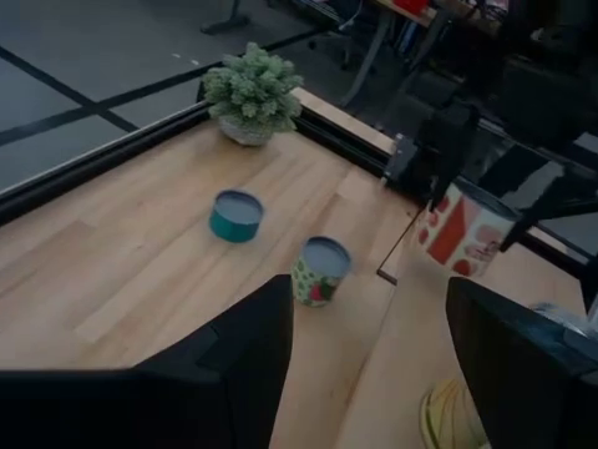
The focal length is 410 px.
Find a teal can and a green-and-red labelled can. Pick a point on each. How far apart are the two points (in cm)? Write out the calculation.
Teal can: pixel (237, 215), depth ~ 50.3 cm
Green-and-red labelled can: pixel (319, 271), depth ~ 44.9 cm
Difference across the image ~ 12.3 cm
Depth difference = 50.3 - 44.9 = 5.4 cm
Straight-line distance = sqrt(difference across the image**2 + depth difference**2) = sqrt(12.3**2 + 5.4**2) = 13.4 cm
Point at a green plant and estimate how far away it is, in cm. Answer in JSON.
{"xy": [256, 86], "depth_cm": 58.4}
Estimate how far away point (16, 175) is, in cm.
157.7
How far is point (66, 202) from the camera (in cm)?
44.8
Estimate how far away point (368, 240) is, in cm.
62.0
